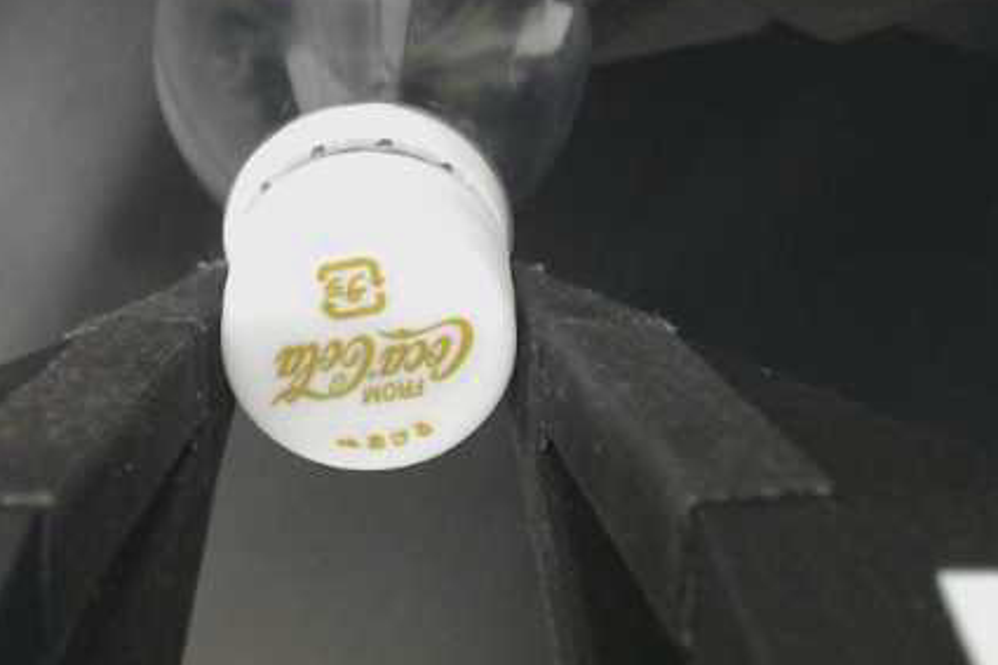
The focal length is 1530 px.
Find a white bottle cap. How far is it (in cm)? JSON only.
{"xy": [369, 327], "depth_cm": 14.3}
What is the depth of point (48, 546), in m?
0.09
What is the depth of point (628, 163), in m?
0.36
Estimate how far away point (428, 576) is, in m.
0.41
